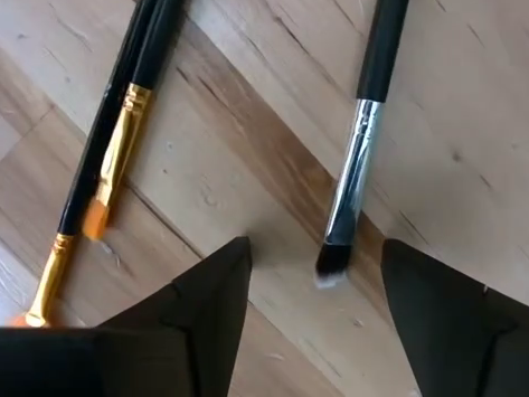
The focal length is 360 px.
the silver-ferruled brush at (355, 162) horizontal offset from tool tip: 1.0 centimeters to the right
